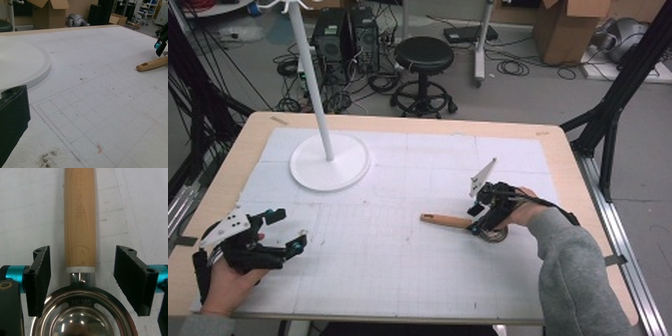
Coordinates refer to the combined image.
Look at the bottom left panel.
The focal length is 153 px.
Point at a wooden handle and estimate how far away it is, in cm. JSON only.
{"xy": [80, 217], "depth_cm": 10.5}
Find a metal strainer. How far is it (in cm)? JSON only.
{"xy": [83, 315], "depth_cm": 8.9}
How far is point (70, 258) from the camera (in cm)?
10.4
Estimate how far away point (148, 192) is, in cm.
11.8
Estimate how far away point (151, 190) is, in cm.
11.8
